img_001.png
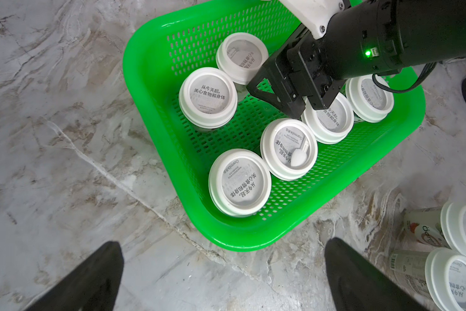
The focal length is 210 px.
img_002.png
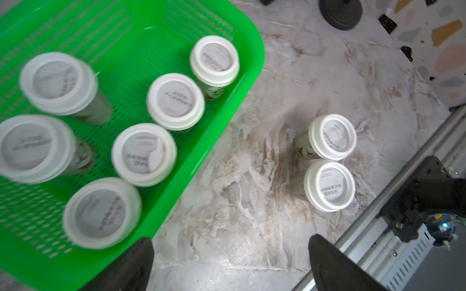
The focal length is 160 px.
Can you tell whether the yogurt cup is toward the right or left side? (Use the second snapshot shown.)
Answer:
Left
